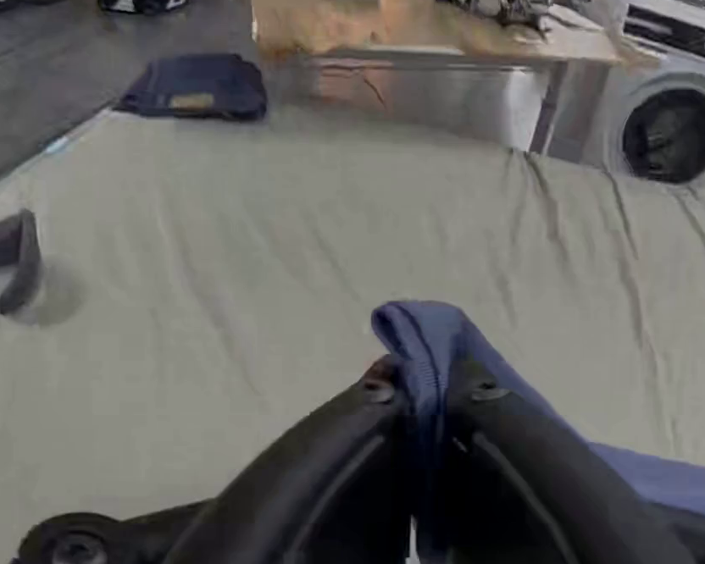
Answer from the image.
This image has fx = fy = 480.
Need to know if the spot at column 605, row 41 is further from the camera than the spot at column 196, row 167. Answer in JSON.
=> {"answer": true}
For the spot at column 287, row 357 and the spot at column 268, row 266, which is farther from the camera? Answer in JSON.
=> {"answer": "spot at column 268, row 266"}
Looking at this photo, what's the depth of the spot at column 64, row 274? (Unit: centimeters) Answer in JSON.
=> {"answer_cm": 51.5}
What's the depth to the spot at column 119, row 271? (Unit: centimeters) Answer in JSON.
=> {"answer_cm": 53.6}
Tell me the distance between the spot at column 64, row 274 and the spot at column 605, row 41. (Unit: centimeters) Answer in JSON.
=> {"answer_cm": 125.0}
